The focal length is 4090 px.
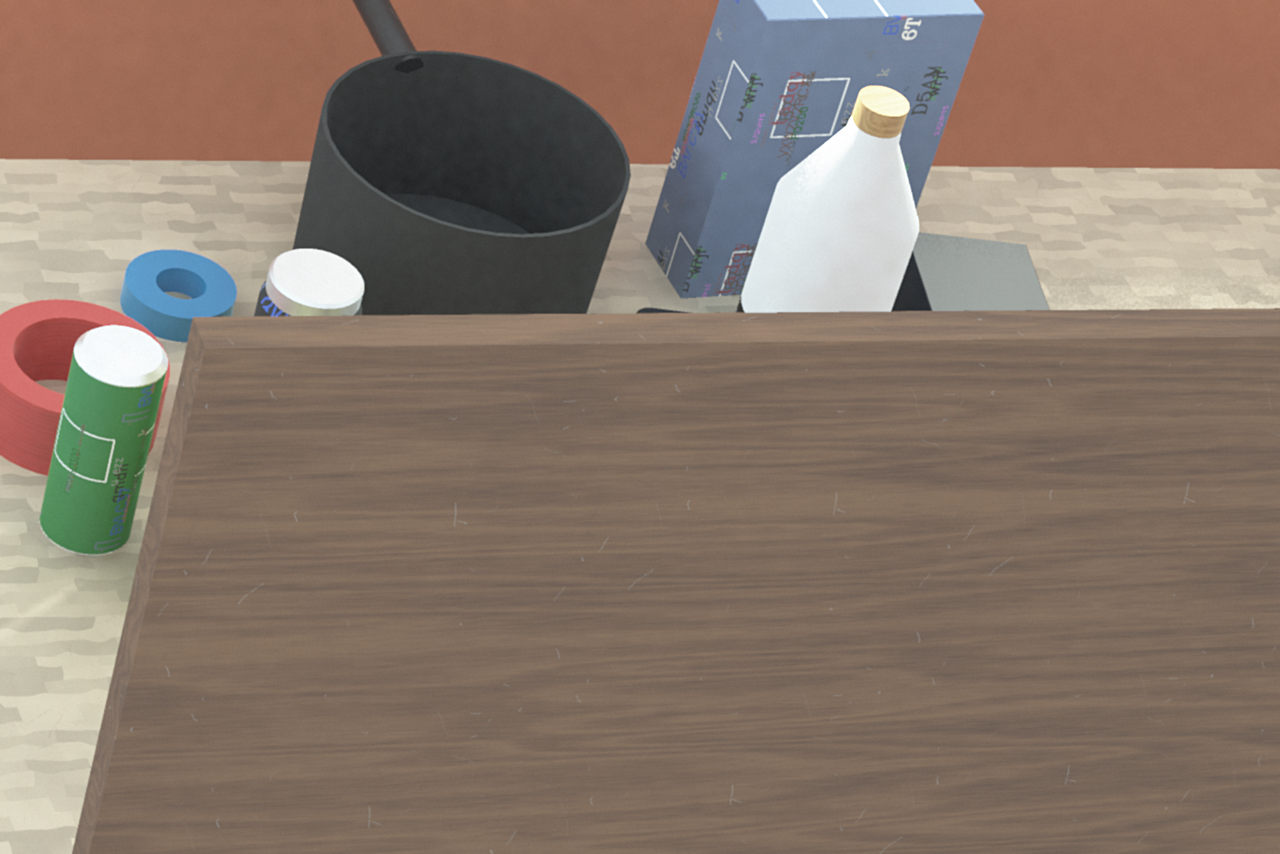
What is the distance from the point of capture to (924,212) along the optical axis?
2859mm

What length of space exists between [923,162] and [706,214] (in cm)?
15.7

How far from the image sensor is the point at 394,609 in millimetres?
1739

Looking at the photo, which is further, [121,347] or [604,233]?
[604,233]

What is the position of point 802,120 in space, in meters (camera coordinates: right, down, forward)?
(0.105, -0.198, 2.640)

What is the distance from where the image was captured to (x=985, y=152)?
10.265 feet

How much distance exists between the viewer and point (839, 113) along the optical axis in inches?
104.32

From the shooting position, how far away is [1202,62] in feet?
10.306

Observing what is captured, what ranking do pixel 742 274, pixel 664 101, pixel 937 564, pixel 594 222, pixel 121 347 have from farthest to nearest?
pixel 664 101 > pixel 742 274 > pixel 594 222 > pixel 121 347 > pixel 937 564

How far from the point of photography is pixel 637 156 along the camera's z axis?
3017 mm

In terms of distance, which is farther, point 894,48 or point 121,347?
point 894,48

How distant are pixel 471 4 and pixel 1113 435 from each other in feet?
3.774

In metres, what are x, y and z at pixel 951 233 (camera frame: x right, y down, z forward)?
(0.217, -0.135, 2.846)

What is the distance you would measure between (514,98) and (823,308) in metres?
0.365

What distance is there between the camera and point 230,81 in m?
2.851

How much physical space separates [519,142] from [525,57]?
0.249m

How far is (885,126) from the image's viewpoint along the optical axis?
7.715 feet

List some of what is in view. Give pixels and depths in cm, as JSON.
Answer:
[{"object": "box", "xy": [789, 110], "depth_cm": 263.0}, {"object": "can", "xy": [103, 440], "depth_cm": 229.8}]
